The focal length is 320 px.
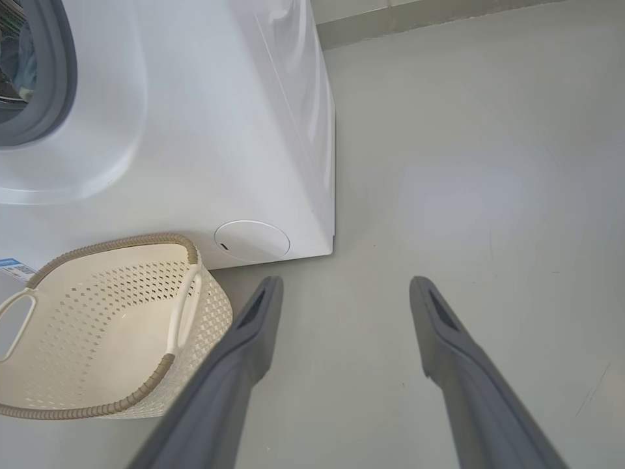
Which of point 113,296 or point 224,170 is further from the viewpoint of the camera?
point 113,296

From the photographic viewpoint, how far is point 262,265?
1.677ft

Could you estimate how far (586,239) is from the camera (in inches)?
15.03

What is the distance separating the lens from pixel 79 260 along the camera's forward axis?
468 mm

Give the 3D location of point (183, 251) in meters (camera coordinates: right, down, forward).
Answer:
(-0.170, 0.024, 0.432)

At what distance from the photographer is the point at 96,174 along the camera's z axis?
37.9 centimetres

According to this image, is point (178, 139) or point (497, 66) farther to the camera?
point (497, 66)

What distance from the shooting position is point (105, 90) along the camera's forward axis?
0.296 m

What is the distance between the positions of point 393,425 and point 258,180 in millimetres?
303

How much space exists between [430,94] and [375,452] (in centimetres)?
66.0

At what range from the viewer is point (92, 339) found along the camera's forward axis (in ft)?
1.660

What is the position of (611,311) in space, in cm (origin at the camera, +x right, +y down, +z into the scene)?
(34.0, 8.8, 32.6)

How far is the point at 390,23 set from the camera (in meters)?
0.798

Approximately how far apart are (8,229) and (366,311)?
503mm

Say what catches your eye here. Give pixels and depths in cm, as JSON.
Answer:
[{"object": "blue label", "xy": [4, 263], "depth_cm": 52.7}, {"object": "basket", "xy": [95, 326], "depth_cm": 51.2}]

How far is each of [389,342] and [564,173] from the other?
37.3 centimetres

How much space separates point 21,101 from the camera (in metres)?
0.386

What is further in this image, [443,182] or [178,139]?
[443,182]
